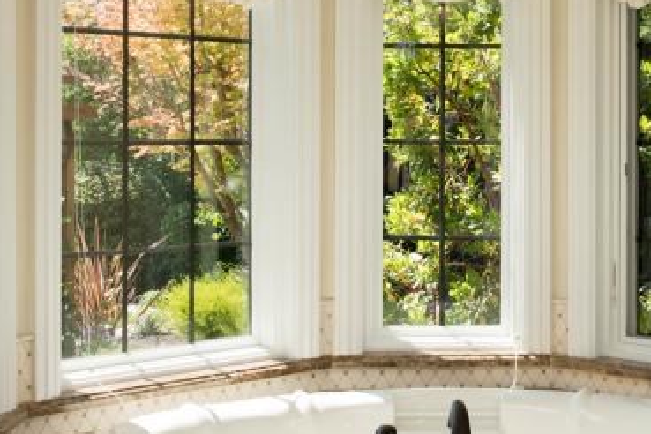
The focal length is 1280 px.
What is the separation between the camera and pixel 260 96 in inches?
182

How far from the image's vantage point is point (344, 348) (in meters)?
4.64

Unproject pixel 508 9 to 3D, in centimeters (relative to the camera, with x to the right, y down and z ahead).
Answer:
(67, -76, 463)

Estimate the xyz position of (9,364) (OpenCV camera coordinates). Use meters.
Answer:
(-0.90, 0.42, 3.86)

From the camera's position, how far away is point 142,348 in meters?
4.38

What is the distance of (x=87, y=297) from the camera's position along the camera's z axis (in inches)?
167

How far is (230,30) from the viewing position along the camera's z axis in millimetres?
4551

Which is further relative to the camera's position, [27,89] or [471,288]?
[471,288]

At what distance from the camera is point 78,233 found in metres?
4.20

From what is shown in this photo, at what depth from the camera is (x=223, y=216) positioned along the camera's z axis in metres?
4.57

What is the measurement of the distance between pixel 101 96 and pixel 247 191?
26.5 inches

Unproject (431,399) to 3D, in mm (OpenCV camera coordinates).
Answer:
(351, 601, 4272)

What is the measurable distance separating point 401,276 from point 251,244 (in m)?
0.58

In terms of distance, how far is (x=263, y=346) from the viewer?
4.64 meters

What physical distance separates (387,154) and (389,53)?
37cm

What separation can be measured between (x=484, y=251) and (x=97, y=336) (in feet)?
4.69

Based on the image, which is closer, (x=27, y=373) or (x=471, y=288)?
(x=27, y=373)

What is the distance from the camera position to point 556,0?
178 inches

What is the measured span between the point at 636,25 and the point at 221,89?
149 cm

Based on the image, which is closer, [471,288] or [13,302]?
[13,302]

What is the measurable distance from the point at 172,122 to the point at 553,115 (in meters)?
1.35
